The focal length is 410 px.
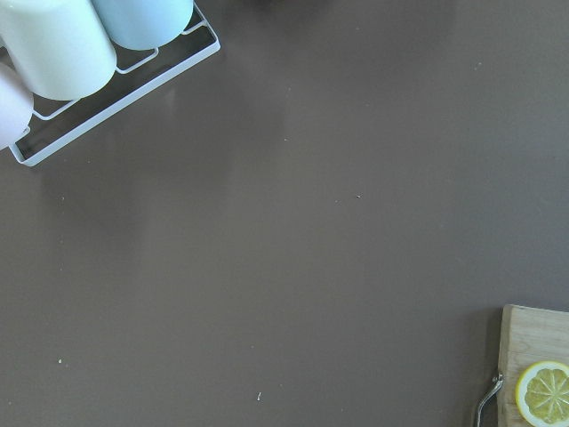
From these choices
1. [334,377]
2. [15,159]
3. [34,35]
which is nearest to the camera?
[34,35]

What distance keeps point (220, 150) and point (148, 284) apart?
145 mm

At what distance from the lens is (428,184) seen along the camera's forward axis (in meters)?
0.401

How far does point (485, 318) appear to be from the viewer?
385 millimetres

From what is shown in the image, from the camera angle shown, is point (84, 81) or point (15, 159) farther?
point (15, 159)

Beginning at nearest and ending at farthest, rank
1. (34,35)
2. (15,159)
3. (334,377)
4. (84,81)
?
(34,35) < (84,81) < (334,377) < (15,159)

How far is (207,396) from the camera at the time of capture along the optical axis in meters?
0.378

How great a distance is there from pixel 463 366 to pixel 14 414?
41.5 cm

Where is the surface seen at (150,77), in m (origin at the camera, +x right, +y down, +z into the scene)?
(-0.135, -0.138, 0.415)

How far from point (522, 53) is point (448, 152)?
13.1cm

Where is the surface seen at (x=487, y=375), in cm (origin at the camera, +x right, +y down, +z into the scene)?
(18.6, 14.7, 37.9)

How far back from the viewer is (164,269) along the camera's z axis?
15.48 inches

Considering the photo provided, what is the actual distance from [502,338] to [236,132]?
316 mm

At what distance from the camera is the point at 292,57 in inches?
16.48

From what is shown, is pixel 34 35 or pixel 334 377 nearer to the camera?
pixel 34 35

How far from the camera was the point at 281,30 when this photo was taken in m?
0.422

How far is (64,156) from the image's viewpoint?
40.8 centimetres

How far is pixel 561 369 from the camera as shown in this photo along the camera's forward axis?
35.8 cm

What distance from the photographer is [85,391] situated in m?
0.380

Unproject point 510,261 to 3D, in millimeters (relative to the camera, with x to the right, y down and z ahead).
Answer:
(214, 43, 392)

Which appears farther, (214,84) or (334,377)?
(214,84)

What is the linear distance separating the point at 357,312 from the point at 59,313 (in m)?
0.281

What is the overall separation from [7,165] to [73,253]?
0.368 ft
